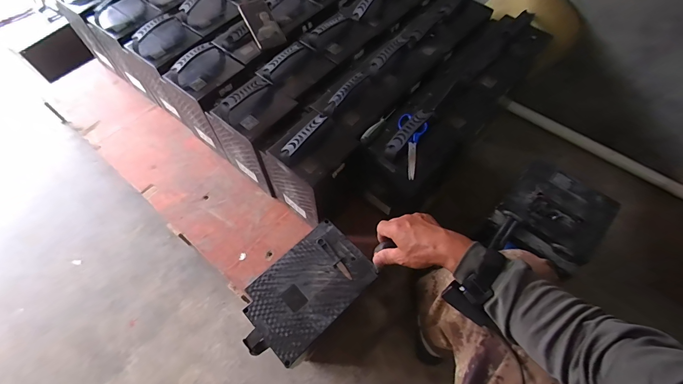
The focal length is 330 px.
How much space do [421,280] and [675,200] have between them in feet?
2.94

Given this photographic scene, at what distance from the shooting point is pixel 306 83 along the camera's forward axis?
811 mm

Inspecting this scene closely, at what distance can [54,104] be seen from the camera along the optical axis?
3.602 feet

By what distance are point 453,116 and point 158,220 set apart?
2.931 ft

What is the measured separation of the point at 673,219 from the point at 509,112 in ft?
1.88

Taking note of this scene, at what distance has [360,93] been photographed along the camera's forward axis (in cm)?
77.7

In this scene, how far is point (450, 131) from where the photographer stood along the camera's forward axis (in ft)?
2.42

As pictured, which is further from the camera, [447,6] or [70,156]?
[70,156]

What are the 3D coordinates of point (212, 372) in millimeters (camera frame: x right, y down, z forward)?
(-329, 463, 853)

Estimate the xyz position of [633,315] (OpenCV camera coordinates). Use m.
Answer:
(0.782, 0.330, 0.891)

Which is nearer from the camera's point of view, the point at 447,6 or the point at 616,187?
the point at 447,6

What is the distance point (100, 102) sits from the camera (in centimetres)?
111.3

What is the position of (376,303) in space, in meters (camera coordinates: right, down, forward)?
(0.096, 0.303, 0.900)

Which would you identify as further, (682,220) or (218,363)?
(682,220)

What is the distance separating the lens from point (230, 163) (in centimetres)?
97.8

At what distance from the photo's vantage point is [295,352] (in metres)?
0.64

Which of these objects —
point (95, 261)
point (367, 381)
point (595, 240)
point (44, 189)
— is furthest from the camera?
point (44, 189)

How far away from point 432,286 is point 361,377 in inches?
11.76

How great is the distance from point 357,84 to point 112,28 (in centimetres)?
71.0

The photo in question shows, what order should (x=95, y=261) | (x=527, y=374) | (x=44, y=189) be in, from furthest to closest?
(x=44, y=189), (x=95, y=261), (x=527, y=374)

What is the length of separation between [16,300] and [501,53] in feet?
4.88

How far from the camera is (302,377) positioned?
0.84 metres

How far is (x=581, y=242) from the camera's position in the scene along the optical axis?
0.64 metres
